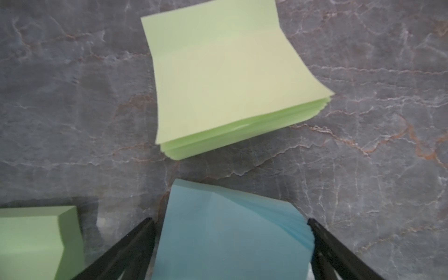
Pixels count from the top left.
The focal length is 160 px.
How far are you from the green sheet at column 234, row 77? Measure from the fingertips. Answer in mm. Around 81 millimetres to the green sheet at column 234, row 77.
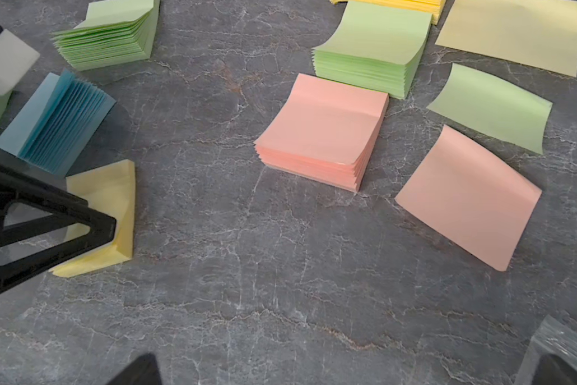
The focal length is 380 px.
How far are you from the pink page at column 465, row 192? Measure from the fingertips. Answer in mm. Around 178 millimetres to the pink page at column 465, row 192.
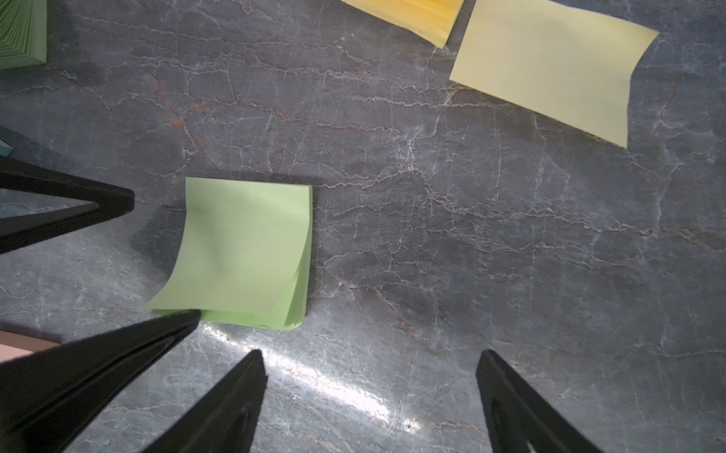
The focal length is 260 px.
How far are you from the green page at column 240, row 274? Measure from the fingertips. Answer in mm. Around 99 millimetres to the green page at column 240, row 274.
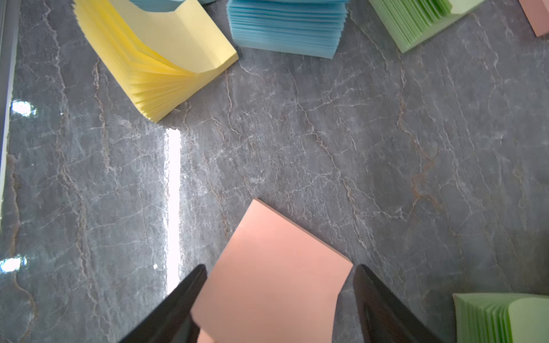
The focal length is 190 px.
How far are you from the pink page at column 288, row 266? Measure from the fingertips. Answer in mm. Around 25 millimetres to the pink page at column 288, row 266.
